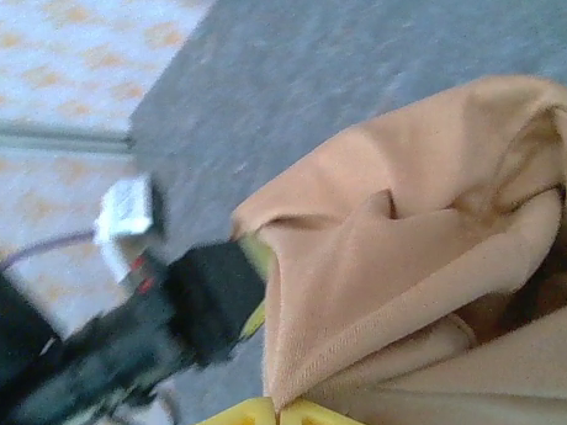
<question>Under 200mm from the camera, the surface at (390, 344)? Write 1 for yes and 0 for no.</question>
<answer>1</answer>
<question>Determine whether the surface at (142, 259) is positioned farther from the camera than the surface at (74, 179). Write 1 for yes and 0 for no.</question>
<answer>0</answer>
<question>What's the z-distance of the surface at (1, 83) from the camera?</question>
<answer>The surface at (1, 83) sits about 677mm away.</answer>
<question>Need to know if the surface at (248, 324) is further from the camera than the surface at (462, 367). Write 1 for yes and 0 for no.</question>
<answer>1</answer>
<question>distance camera the surface at (329, 327)</question>
<answer>About 98mm from the camera.</answer>
